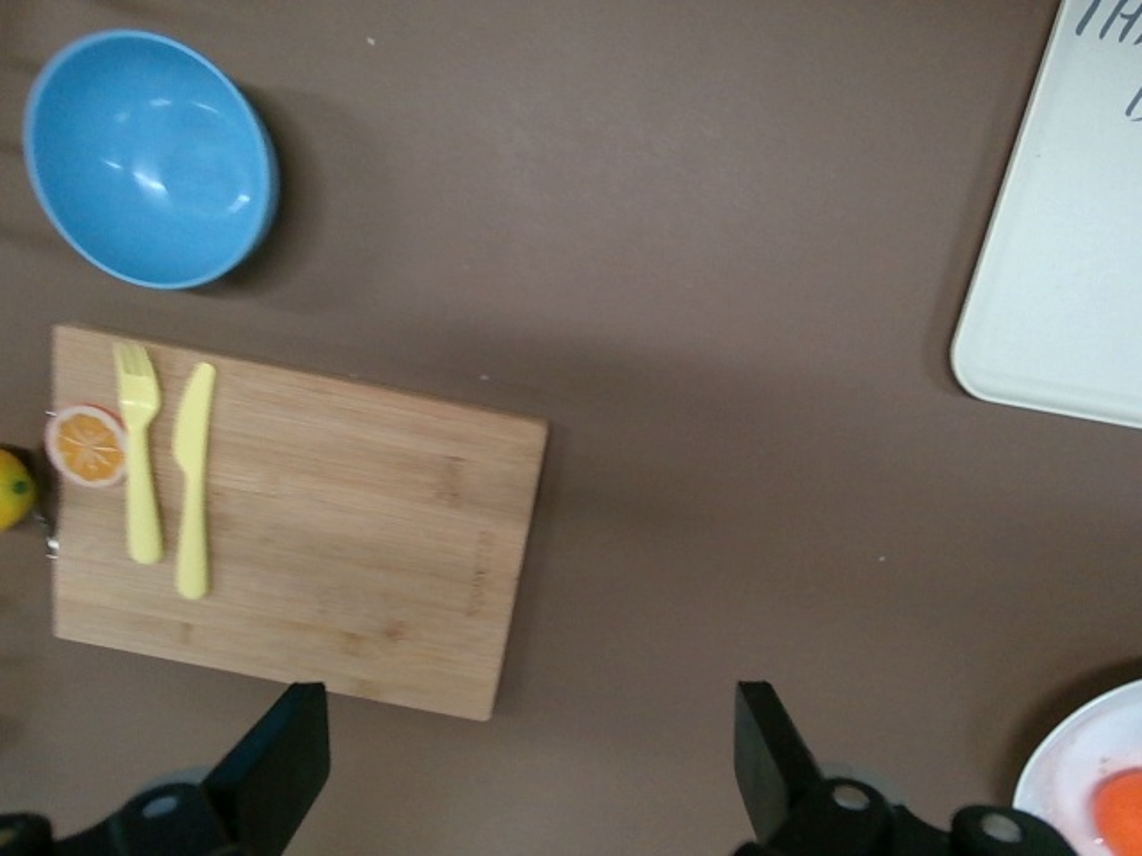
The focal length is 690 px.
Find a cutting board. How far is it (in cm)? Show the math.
Location: (370, 507)
Edges: (101, 488), (518, 571)
Size in pixels = √((518 − 101)² + (571 − 488)²) = 425 px
True size ≈ 29.7 cm
Distance = focal length × true size ÷ size in pixels = 690 × 29.7 ÷ 425 = 48.2 cm
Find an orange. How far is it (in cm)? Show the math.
Location: (84, 441)
Edges: (85, 405), (85, 485)
Size in pixels = 485 − 405 = 80 px
True size ≈ 5.7 cm
Distance = focal length × true size ÷ size in pixels = 690 × 5.7 ÷ 80 = 49.2 cm
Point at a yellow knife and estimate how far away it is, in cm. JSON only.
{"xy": [191, 575], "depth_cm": 49.1}
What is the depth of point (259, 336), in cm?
46.4
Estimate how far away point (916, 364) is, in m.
0.458
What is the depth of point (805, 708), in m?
0.528
